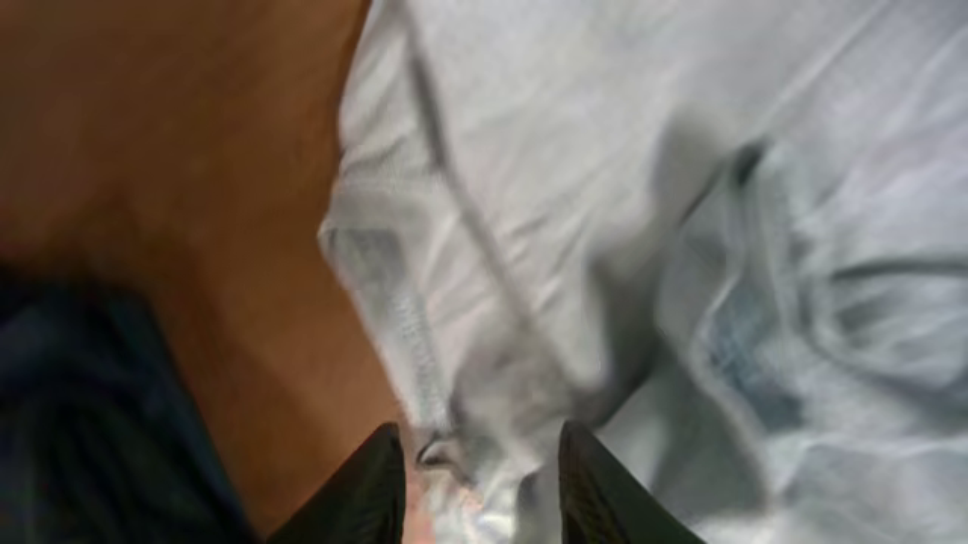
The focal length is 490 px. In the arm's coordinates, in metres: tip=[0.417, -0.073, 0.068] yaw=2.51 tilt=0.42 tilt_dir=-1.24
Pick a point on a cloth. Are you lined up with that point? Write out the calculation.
Cloth: pixel (616, 277)
Going straight down, the gripper lands at: (560, 329)
Gap right in the picture ~ 0.017 m
Gap up in the picture ~ 0.020 m
Picture right, in the arm's axes = (cos(yaw), sin(yaw)) = (cos(2.51), sin(2.51)) = (-0.807, 0.590)
Picture up, in the arm's axes = (-sin(yaw), cos(yaw)) = (-0.590, -0.807)
Move = gap right * picture right + gap up * picture up = 0.017 * (-0.807, 0.590) + 0.020 * (-0.590, -0.807) = (-0.026, -0.006) m
Goal = tip + move = (0.417, -0.073) + (-0.026, -0.006) = (0.391, -0.079) m
Distance to move = sqrt((-0.026)**2 + (-0.006)**2) = 0.027 m
Lined up (within 0.02 m)? 0.027 >= 0.02, so no
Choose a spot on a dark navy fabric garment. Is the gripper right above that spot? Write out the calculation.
Dark navy fabric garment: pixel (112, 475)
Going straight down, the gripper lands at: (560, 329)
Gap right in the picture ~ -0.163 m
Gap up in the picture ~ -0.066 m
Picture right, in the arm's axes = (cos(yaw), sin(yaw)) = (cos(2.51), sin(2.51)) = (-0.807, 0.590)
Picture up, in the arm's axes = (-sin(yaw), cos(yaw)) = (-0.590, -0.807)
Move = gap right * picture right + gap up * picture up = -0.163 * (-0.807, 0.590) + (-0.066) * (-0.590, -0.807) = (0.170, -0.043) m
Goal = tip + move = (0.417, -0.073) + (0.170, -0.043) = (0.587, -0.116) m
Distance to move = sqrt(0.170**2 + (-0.043)**2) = 0.175 m
Lined up (within 0.02 m)? 0.175 >= 0.02, so no
